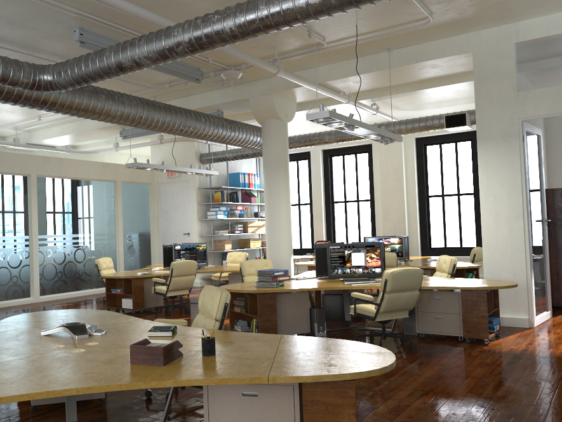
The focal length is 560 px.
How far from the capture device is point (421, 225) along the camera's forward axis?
16.9m

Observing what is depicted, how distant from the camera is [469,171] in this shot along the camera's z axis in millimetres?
23438

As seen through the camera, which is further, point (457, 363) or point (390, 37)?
point (390, 37)

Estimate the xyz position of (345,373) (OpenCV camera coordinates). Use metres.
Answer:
(0.34, 0.89, 3.22)

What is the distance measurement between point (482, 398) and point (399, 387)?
697 mm

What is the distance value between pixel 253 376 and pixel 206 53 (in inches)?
278

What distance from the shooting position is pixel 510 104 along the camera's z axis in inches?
361

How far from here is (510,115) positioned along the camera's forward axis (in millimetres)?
9166

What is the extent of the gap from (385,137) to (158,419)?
19.8 ft

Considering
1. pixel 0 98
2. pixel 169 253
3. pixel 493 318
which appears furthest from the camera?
pixel 169 253

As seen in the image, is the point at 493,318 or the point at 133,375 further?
the point at 493,318

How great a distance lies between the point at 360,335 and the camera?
25.0 feet

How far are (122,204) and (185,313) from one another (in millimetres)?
5819

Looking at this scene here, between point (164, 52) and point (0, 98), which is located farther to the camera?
point (0, 98)

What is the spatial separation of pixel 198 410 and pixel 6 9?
5.37 m

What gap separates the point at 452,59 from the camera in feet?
32.0

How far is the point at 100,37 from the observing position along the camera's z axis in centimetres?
775

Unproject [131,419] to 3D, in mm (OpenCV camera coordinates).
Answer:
(-1227, 1732, 4523)

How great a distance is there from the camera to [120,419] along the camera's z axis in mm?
4495

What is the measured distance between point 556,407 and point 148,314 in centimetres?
697

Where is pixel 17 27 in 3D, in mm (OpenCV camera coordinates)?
(-3572, -2532, 7203)

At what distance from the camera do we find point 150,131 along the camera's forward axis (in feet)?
42.7

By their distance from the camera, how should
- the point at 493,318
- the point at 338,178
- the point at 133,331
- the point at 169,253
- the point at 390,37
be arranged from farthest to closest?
the point at 338,178 > the point at 169,253 > the point at 390,37 > the point at 493,318 > the point at 133,331
